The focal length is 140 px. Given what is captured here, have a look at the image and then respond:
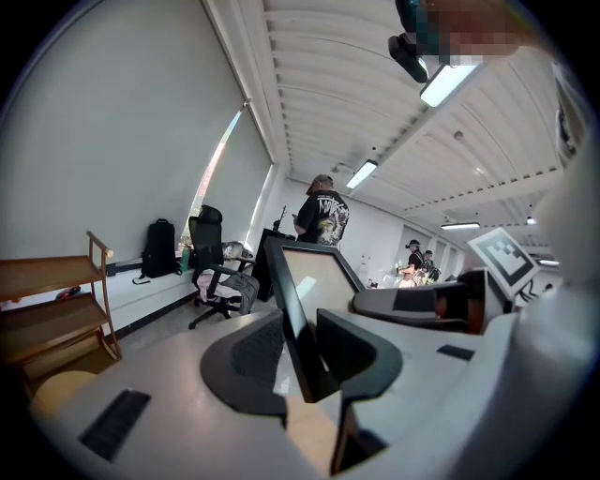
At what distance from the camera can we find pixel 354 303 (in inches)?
5.06

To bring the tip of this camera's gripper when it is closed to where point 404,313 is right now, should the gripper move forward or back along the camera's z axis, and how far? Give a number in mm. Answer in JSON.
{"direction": "back", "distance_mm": 28}

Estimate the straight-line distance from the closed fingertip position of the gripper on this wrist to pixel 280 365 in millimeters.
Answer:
1396

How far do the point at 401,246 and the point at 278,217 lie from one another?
4312 millimetres

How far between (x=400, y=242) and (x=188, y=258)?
5662mm

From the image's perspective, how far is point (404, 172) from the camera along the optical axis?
2.425 metres

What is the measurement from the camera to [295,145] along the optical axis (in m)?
2.829

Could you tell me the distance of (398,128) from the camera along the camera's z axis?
4.906 feet

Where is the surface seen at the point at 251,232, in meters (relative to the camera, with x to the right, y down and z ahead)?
(-1.164, -0.196, 3.300)

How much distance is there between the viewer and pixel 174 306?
3.686 feet

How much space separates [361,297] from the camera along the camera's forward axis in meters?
0.124

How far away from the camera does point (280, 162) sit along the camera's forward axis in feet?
10.545

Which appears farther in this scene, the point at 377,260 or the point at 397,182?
the point at 377,260

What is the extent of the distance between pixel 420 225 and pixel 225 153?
629.4 cm

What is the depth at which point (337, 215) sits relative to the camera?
1.085 m

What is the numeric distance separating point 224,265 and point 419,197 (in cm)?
467.0

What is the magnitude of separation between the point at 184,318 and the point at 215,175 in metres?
1.665

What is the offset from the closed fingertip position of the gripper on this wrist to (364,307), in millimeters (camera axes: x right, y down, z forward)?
(47, 3, 0)

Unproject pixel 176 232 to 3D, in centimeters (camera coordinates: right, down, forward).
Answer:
(-131.5, -9.7, 123.4)

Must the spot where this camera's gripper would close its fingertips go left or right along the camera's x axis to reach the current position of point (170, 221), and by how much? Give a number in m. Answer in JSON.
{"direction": "left", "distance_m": 1.297}

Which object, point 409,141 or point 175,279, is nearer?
point 175,279

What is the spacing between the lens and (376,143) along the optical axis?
199.6 cm

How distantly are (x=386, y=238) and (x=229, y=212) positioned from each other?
460.2 cm

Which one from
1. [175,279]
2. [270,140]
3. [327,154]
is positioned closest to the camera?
[175,279]

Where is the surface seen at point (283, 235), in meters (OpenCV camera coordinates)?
(-0.243, -0.078, 2.048)

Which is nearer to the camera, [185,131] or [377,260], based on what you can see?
[185,131]

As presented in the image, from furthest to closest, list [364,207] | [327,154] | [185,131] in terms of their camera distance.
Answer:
[364,207]
[327,154]
[185,131]
